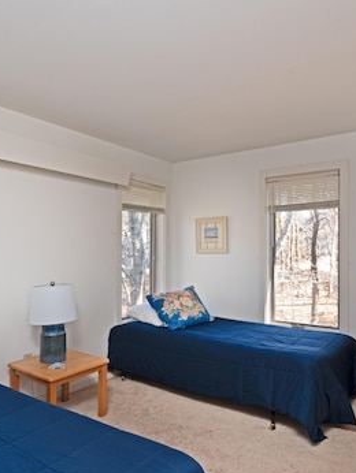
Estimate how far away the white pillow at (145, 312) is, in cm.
384.7
